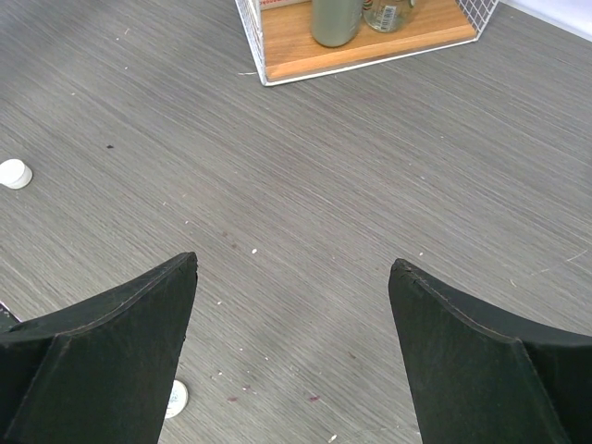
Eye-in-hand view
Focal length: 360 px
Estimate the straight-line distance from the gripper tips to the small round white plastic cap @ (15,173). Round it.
39 cm
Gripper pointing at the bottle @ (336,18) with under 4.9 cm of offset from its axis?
no
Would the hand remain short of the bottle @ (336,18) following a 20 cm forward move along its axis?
yes
